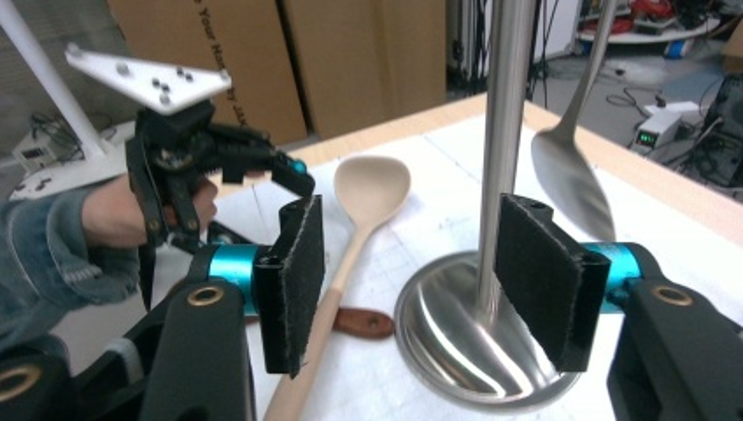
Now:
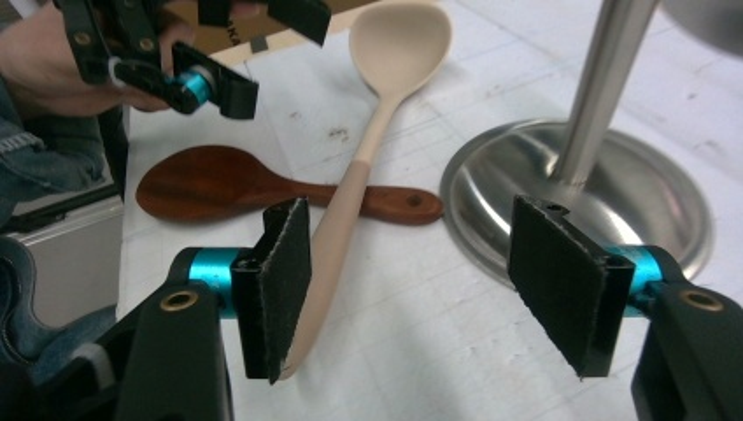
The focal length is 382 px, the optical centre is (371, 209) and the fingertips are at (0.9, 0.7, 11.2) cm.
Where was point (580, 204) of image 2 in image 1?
[496, 326]
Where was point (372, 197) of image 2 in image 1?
[342, 317]
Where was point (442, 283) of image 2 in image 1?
[389, 389]
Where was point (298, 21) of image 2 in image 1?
[292, 186]
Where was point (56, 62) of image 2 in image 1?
[127, 223]
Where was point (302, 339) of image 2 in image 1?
out of view
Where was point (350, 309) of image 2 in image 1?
[320, 409]
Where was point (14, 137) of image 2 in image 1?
[84, 270]
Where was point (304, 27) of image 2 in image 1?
[295, 188]
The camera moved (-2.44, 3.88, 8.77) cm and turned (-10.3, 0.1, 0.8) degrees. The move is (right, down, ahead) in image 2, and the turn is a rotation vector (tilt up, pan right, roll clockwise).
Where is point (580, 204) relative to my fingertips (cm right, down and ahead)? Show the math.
Match in image 1: (496, 326)
Lens distortion: small
Corrected for the turn = (496, 326) rotated by (10.3, -0.1, -0.8) degrees = (492, 252)
Parallax in x = 492 - 580 = -88 px
Pixels from centre = 492 - 371 = 121 px
Depth = (focal length * move right - pixels from centre * move ahead) / parallax = (382 * (-2.44) - 121 * 8.77) / (-88) = (-932.08 - 1061.17) / (-88) = -1993.25 / (-88) = 22.7 cm
Right of the camera = (x - centre x) * depth / focal length = (580 - 371) * 22.7 / 382 = 12.4 cm
Down from the camera = (y - centre y) * depth / focal length = (204 - 209) * 22.7 / 382 = -0.3 cm
From the fingertips = (right, down, depth) - fingertips = (12.4, -0.3, 22.7) - (0.9, 0.7, 11.2) = (11.5, -1.0, 11.5) cm
Would closing now pinch that exact spot? no
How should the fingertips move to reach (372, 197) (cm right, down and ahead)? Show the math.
Match in image 1: (342, 317)
Lens distortion: small
Corrected for the turn = (342, 317) rotated by (10.3, -0.1, -0.8) degrees = (343, 246)
Parallax in y = 246 - 197 = 49 px
Pixels from centre = 246 - 209 = 37 px
Depth = (focal length * move down - pixels from centre * move ahead) / parallax = (382 * 3.88 - 37 * 8.77) / 49 = (1482.16 - 324.49) / 49 = 1157.67 / 49 = 23.6 cm
Right of the camera = (x - centre x) * depth / focal length = (372 - 371) * 23.6 / 382 = 0.1 cm
Down from the camera = (y - centre y) * depth / focal length = (197 - 209) * 23.6 / 382 = -0.7 cm
From the fingertips = (right, down, depth) - fingertips = (0.1, -0.7, 23.6) - (0.9, 0.7, 11.2) = (-0.8, -1.4, 12.4) cm
Would closing now pinch that exact spot? no
